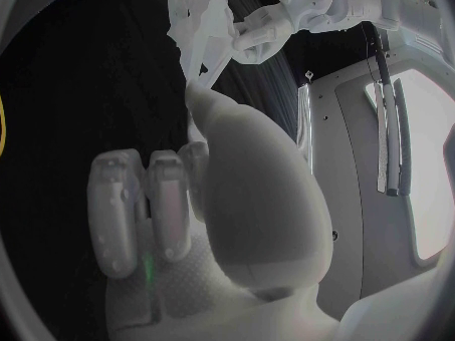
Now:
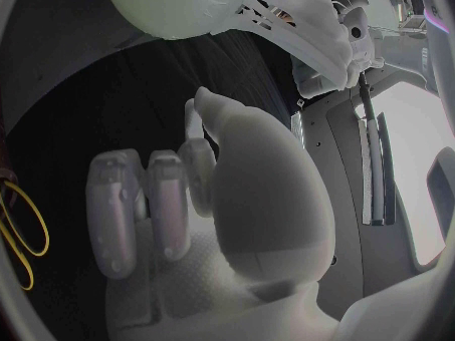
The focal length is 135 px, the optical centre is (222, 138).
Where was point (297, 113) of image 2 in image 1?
[305, 86]
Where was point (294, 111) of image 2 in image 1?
[302, 83]
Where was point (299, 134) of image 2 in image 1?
[306, 107]
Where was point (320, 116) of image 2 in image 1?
[329, 91]
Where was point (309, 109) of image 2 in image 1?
[318, 82]
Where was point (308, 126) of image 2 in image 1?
[316, 100]
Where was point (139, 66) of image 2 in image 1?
[140, 14]
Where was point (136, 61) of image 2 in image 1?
[137, 9]
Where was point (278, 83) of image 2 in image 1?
[287, 52]
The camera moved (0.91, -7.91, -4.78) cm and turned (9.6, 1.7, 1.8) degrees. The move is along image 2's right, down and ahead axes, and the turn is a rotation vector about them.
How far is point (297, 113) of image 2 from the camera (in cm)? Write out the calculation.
In image 1: (305, 86)
Lens distortion: too large to triangulate
Depth by eye ≈ 273.4 cm
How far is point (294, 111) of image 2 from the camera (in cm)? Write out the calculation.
In image 1: (302, 83)
Lens distortion: too large to triangulate
Depth by eye ≈ 274.5 cm
